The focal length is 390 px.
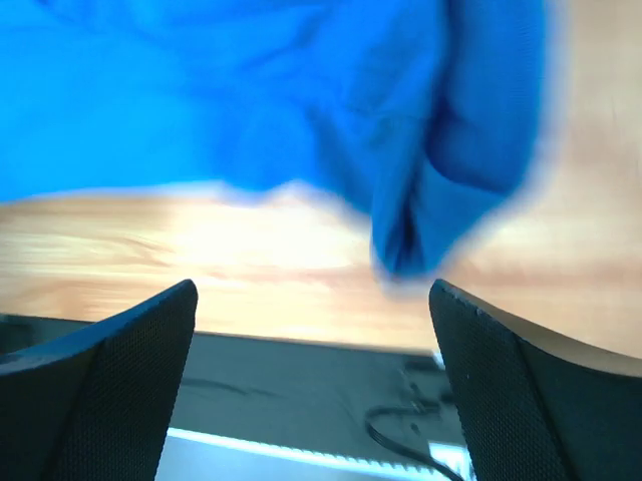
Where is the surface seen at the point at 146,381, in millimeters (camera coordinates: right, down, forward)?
(-46, 39, 106)

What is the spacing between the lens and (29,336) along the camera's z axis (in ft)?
1.447

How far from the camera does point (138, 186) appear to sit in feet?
1.122

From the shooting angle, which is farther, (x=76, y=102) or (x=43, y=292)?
(x=43, y=292)

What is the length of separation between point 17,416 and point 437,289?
126mm

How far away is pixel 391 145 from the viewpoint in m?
0.269

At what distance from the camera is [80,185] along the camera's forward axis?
359mm

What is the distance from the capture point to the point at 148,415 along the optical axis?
107 millimetres

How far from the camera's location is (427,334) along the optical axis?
30.5 cm

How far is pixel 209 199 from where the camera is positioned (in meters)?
0.326

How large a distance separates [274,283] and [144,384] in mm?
228

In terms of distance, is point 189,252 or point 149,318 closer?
point 149,318

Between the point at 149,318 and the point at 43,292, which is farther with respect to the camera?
the point at 43,292

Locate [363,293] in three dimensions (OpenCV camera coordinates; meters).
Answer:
(0.038, 0.043, 0.311)

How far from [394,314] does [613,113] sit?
0.638ft

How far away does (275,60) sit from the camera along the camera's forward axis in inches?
10.79
